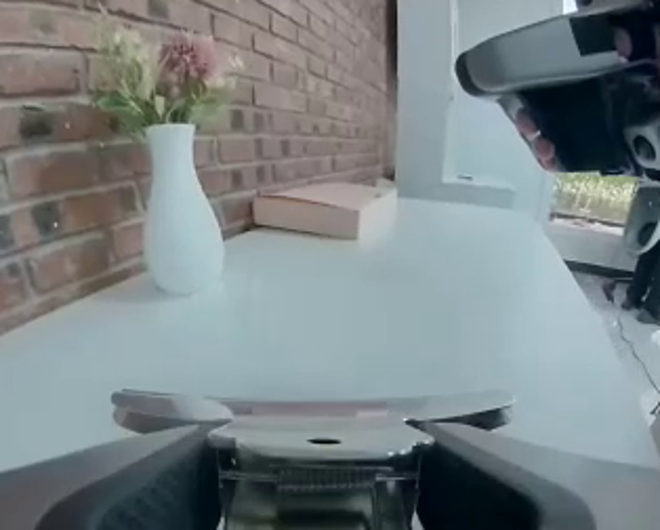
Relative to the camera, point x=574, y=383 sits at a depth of 23.4 centimetres.
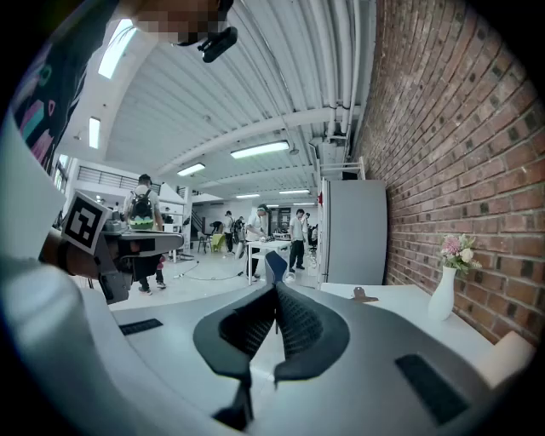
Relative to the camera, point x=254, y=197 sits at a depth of 461.1 centimetres.
